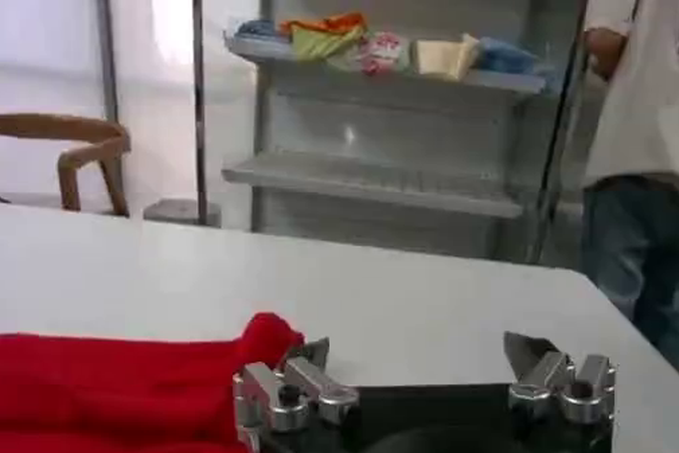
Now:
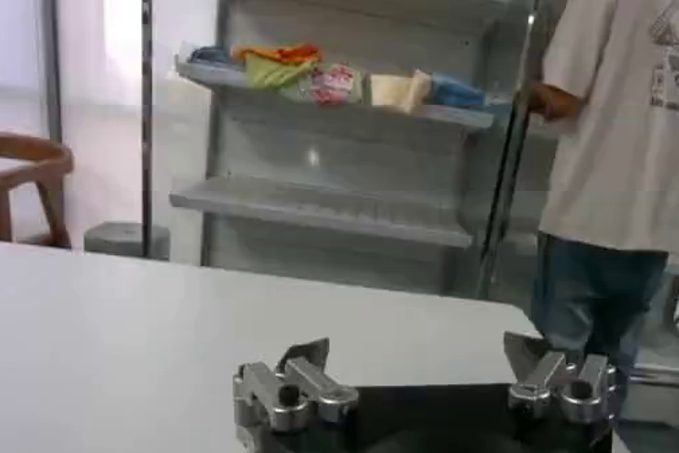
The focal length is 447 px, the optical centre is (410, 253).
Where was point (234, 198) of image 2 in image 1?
[283, 172]
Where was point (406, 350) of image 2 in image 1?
[472, 316]
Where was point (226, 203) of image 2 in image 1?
[273, 177]
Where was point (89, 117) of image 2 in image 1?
[143, 97]
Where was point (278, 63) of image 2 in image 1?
[325, 34]
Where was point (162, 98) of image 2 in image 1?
[211, 75]
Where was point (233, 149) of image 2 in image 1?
[280, 124]
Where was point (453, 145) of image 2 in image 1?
[501, 114]
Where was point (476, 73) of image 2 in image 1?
[525, 34]
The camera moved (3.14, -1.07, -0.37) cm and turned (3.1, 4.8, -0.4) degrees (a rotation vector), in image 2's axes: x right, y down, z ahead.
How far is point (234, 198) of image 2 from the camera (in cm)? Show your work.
In image 1: (283, 172)
Lens distortion: small
Without the rotation = (283, 172) rotated by (-3.1, -4.8, 0.4) degrees = (243, 194)
Disparity in x = 243 - 234 = 9 px, too small to triangulate
Depth by eye: about 134.2 cm
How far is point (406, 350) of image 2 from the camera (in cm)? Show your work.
In image 1: (472, 316)
Lens distortion: small
Without the rotation = (472, 316) rotated by (-3.1, -4.8, 0.4) degrees = (434, 341)
Disparity in x = 434 - 406 = 28 px
Pixels from centre = 434 - 410 = 24 px
Depth = (focal length * move right - pixels from centre * move ahead) / disparity = (447 * 3.14 - 24 * (-0.37)) / 28 = (1403.58 - (-8.88)) / 28 = 1412.46 / 28 = 50.4 cm
